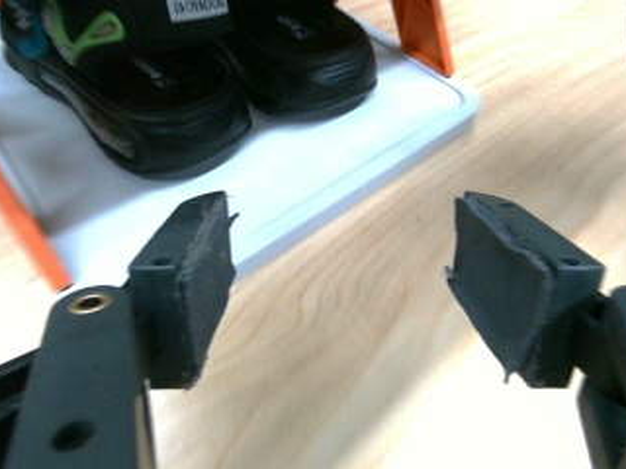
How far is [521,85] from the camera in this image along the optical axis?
0.296 meters

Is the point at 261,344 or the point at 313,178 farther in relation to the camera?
the point at 313,178

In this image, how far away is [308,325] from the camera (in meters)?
0.172

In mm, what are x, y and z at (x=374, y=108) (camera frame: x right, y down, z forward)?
(36, -73, 245)

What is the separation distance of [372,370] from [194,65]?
0.530ft

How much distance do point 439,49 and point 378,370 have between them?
19.1 centimetres

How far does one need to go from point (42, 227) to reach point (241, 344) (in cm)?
9.9

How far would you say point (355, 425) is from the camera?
0.493 ft

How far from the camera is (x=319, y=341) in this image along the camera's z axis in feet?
0.552

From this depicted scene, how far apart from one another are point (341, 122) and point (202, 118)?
0.266ft

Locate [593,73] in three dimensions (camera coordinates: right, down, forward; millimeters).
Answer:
(210, -121, 315)

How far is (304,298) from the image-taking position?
179 mm

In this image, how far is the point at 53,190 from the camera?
19.1 centimetres

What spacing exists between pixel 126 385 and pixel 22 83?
250 mm

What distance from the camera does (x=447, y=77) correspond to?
0.258 m

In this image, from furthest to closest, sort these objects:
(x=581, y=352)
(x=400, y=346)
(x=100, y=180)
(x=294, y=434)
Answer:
(x=100, y=180) → (x=400, y=346) → (x=294, y=434) → (x=581, y=352)

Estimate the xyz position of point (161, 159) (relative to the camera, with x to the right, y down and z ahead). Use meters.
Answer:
(-0.068, -0.034, 0.188)

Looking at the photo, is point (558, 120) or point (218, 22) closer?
point (218, 22)

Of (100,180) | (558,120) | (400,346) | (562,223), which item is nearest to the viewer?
(400,346)

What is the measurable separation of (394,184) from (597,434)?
16.6cm

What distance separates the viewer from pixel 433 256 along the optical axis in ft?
0.647

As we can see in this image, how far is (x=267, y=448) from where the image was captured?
0.144 meters
